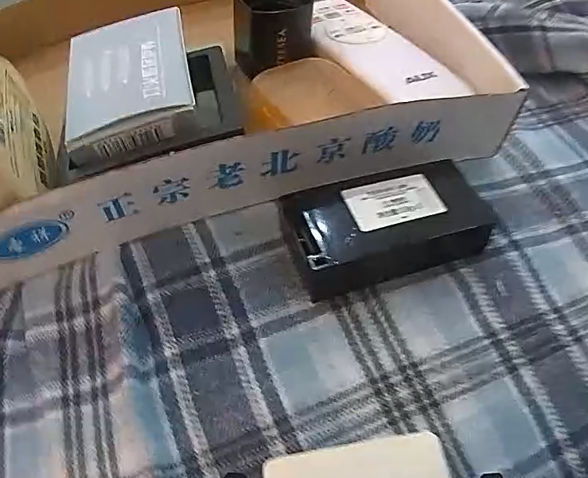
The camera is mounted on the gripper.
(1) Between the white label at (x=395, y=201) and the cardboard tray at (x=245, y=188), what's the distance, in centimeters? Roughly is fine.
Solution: 5 cm.
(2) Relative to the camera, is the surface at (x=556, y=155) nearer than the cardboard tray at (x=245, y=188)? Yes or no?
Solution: No.
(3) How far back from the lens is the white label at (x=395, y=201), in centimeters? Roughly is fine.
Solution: 16 cm.
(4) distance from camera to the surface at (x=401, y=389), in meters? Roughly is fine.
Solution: 0.14 m.
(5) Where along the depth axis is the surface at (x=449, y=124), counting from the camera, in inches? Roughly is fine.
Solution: 7 in.
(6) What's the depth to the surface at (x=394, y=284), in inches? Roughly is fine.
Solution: 6 in.
